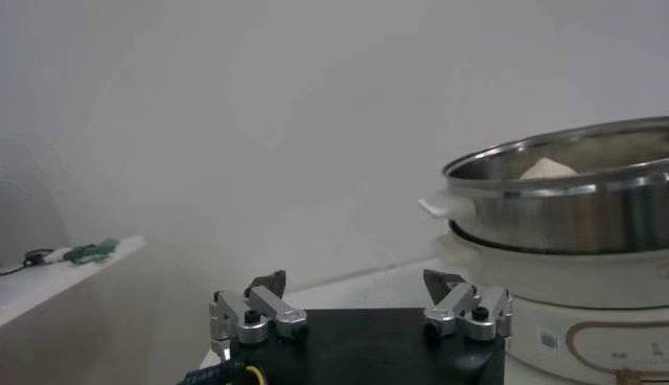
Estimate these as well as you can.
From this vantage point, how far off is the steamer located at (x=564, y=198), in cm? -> 30.1 cm
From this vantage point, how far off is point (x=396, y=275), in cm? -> 69.7 cm
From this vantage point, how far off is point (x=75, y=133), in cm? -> 70.0 cm
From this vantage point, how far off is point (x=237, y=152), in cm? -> 70.4 cm
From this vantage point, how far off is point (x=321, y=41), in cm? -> 65.8 cm
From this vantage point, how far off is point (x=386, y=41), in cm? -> 65.6 cm
